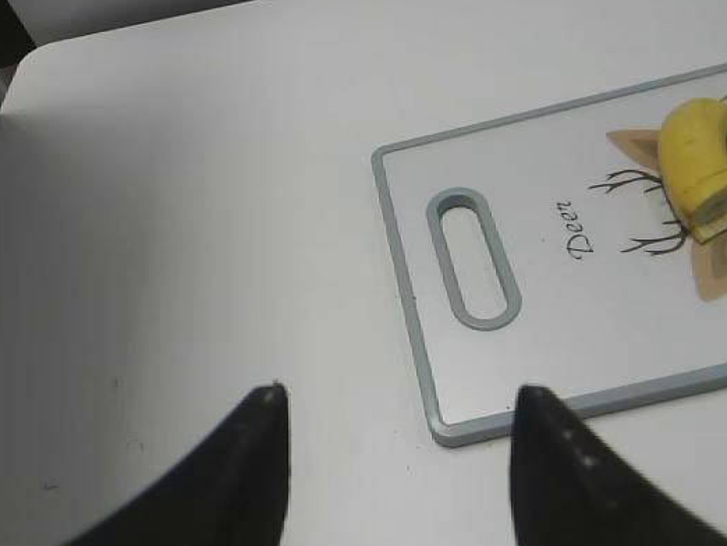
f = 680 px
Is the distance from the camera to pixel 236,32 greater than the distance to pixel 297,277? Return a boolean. True
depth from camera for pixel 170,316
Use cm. 42.2 cm
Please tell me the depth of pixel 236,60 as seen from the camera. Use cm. 57.6 cm
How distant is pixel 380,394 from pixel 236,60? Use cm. 34.3 cm
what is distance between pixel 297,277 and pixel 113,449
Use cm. 13.8 cm
